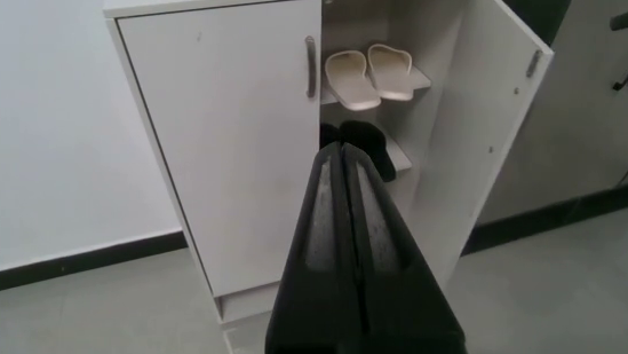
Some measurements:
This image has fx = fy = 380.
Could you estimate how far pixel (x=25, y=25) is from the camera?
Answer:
70.8 cm
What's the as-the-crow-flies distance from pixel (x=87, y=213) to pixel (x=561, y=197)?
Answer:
143.7 cm
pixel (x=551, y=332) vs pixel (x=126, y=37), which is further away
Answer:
pixel (x=551, y=332)
